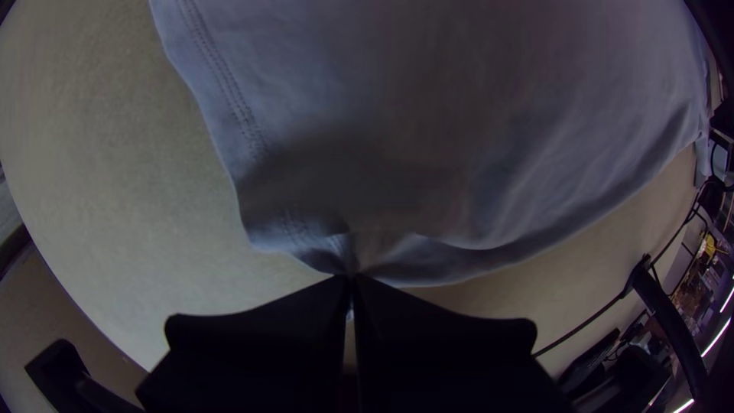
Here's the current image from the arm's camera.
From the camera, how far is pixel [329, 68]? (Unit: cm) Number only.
7.9
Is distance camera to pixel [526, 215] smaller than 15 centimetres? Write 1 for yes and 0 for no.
1
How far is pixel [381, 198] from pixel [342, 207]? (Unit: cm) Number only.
1.6
